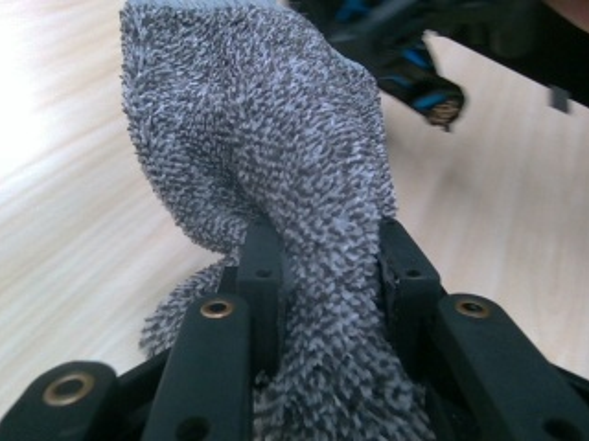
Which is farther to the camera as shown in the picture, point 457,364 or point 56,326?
point 56,326

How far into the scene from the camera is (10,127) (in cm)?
22.9

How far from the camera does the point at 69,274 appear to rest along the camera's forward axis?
188 mm

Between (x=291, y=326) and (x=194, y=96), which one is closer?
(x=291, y=326)

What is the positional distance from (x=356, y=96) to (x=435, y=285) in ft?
0.194

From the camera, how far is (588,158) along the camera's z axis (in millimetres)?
374

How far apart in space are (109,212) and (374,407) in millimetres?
185

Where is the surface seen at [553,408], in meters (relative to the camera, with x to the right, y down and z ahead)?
(0.032, 0.023, 0.049)

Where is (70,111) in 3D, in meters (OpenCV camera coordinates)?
(-0.142, -0.070, 0.248)

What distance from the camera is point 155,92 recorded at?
10.7 cm

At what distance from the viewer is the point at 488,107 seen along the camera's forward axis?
38.3 cm

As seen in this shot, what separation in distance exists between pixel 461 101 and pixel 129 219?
20.1 centimetres

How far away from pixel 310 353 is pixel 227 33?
0.086 m

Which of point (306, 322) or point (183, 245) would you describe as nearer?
point (306, 322)

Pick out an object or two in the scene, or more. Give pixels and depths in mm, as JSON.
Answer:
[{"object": "cloth", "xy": [262, 157], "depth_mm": 96}]

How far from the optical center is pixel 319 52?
112mm

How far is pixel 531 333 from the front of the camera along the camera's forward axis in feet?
0.777

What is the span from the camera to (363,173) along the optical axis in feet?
0.304
